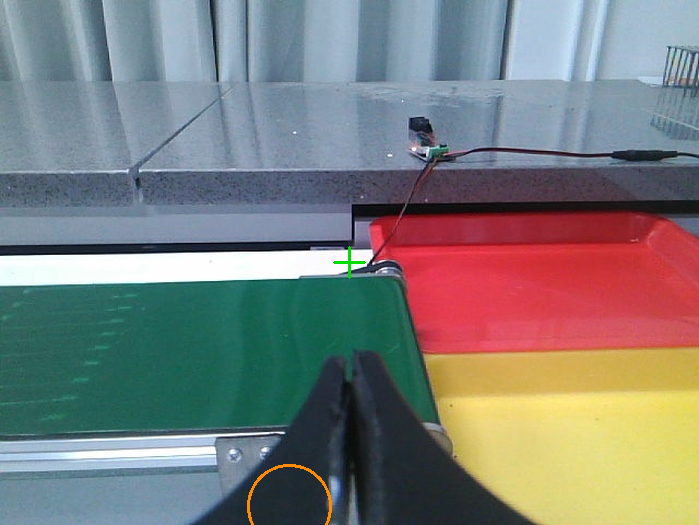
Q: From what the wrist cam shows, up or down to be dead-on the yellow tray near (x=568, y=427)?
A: down
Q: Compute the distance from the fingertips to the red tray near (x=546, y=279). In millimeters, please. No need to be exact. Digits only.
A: 448
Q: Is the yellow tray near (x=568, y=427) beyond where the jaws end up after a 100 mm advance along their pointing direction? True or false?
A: true
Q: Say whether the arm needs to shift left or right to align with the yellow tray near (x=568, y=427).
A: right
